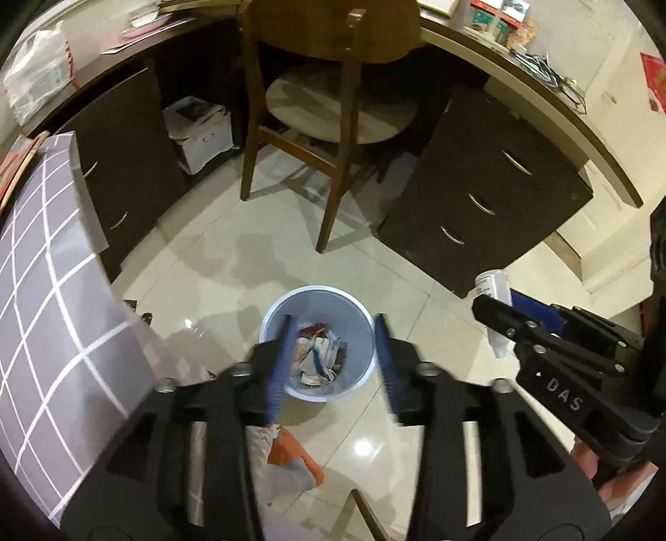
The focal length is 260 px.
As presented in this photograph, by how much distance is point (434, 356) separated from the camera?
0.78 meters

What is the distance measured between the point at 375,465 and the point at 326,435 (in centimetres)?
19.3

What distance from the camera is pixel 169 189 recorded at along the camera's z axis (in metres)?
0.78

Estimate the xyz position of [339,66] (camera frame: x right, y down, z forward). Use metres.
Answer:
(0.017, -0.679, 0.736)

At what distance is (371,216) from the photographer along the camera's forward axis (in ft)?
3.30

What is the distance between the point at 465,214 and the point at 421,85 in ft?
1.60

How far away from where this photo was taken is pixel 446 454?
44mm

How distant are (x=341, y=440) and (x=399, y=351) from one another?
72.5 centimetres

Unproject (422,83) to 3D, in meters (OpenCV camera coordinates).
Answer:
(0.304, -0.596, 0.704)

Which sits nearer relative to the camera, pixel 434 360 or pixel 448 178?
pixel 448 178

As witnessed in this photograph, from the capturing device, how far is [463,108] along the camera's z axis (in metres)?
0.43

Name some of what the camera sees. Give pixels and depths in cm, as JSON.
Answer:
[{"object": "wooden chair", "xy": [334, 83], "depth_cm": 68.6}, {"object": "white wastebasket", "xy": [272, 315], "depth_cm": 51.5}, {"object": "tiled floor", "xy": [417, 292], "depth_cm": 88.1}, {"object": "white plastic bottle", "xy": [492, 286], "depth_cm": 14.5}]

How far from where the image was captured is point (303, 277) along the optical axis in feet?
2.76

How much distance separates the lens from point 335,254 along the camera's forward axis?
902 millimetres

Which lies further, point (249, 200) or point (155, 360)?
point (249, 200)

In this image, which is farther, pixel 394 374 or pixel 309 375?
pixel 309 375

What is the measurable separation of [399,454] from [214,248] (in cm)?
92.3

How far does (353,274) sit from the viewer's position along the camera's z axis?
87.6 cm
